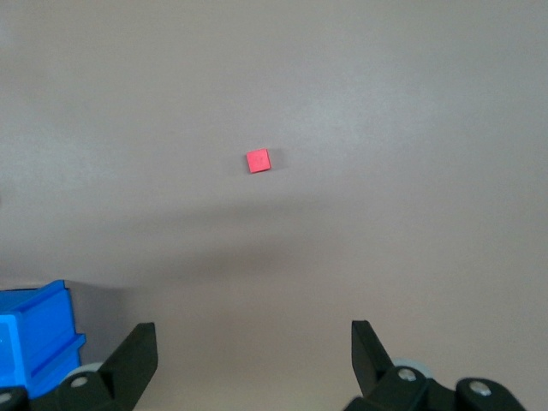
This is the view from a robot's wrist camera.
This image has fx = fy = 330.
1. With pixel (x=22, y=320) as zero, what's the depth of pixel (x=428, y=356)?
115 millimeters
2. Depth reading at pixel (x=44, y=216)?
631 millimeters
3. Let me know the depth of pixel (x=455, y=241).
596 millimeters
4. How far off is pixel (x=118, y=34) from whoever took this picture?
575 millimeters
